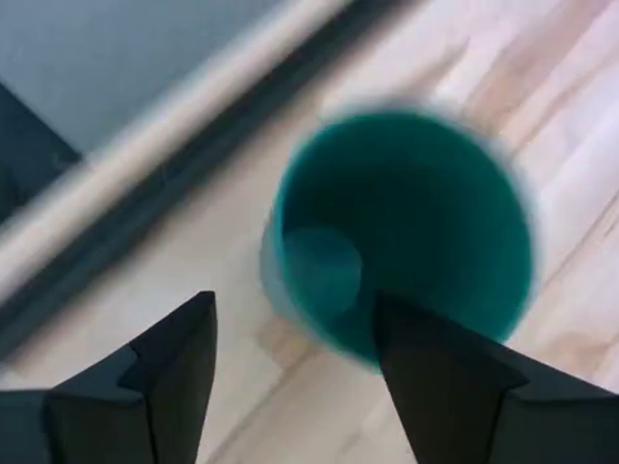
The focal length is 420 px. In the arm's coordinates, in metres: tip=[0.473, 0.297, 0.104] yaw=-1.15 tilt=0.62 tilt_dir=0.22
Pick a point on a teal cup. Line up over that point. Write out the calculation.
Teal cup: at (399, 221)
Spot straight below the gripper: (246, 327)
Error right in the picture ≈ 0.059 m
Error up in the picture ≈ 0.043 m
Picture right, in the arm's axes = (cos(yaw), sin(yaw)) = (cos(-1.15), sin(-1.15)) = (0.408, -0.913)
Picture up, in the arm's axes = (-sin(yaw), cos(yaw)) = (0.913, 0.408)
Move = error right × picture right + error up × picture up = 0.059 × (0.408, -0.913) + 0.043 × (0.913, 0.408) = (0.063, -0.036) m
Target = tip + move = (0.473, 0.297) + (0.063, -0.036) = (0.536, 0.261) m
Distance to move = √(0.063² + (-0.036)²) = 0.073 m
Lined up already (within 0.02 m)? 0.073 ≥ 0.02, so no
